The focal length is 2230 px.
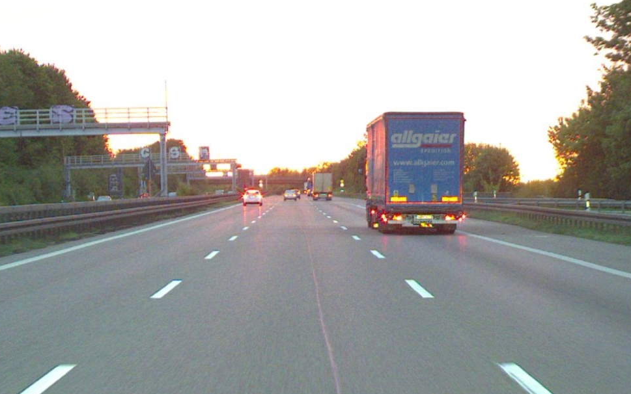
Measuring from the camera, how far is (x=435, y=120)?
7166 centimetres

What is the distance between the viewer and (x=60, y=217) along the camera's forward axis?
6694 centimetres

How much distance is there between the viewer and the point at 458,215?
71973 millimetres

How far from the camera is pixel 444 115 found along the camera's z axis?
71.6 m

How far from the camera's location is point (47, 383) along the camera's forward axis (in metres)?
18.2

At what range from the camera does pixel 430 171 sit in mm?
71750
